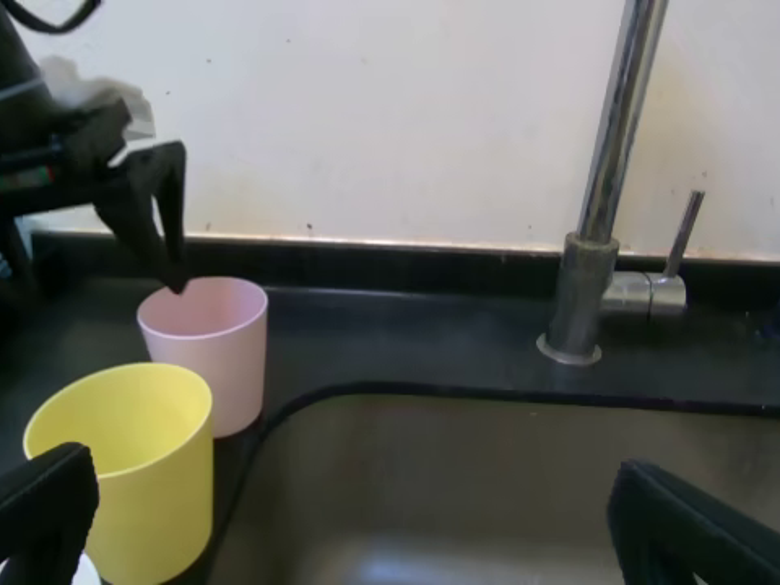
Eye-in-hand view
Along the direction of approach, how far does the pink cup at (x=207, y=351) lie ahead of the tips? [centimetres] Answer: 17.1 cm along the approach axis.
After a 20 cm push forward along its pointing axis, is the end effector still shy of the faucet at (x=605, y=212)? Reply YES or NO. Answer: YES
does the gripper need to shift right to line up with the faucet at (x=605, y=212)
Reply YES or NO. Answer: YES
